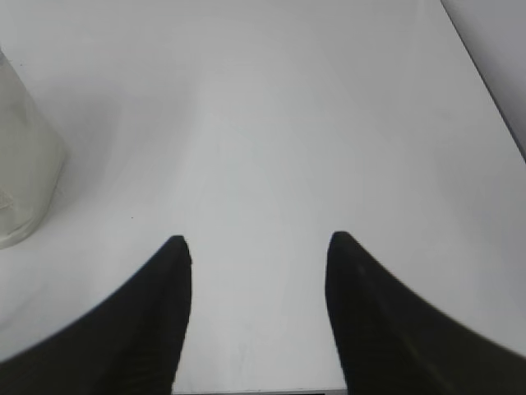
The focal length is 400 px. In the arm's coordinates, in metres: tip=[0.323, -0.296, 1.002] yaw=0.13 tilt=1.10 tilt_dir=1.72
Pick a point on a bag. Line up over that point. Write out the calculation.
Bag: at (24, 178)
Where the gripper would land: below the image
Offset right in the image ≈ -0.212 m
Offset up in the image ≈ 0.175 m
Image right, in the arm's axes = (cos(yaw), sin(yaw)) = (cos(0.13), sin(0.13)) = (0.992, 0.130)
Image up, in the arm's axes = (-sin(yaw), cos(yaw)) = (-0.130, 0.992)
Move = offset right × image right + offset up × image up = -0.212 × (0.992, 0.130) + 0.175 × (-0.130, 0.992) = (-0.233, 0.146) m
Target = tip + move = (0.323, -0.296) + (-0.233, 0.146) = (0.090, -0.150) m
Length of the move = √((-0.233)² + 0.146²) = 0.275 m
Lined up before the move (within 0.02 m)? 0.275 ≥ 0.02, so no
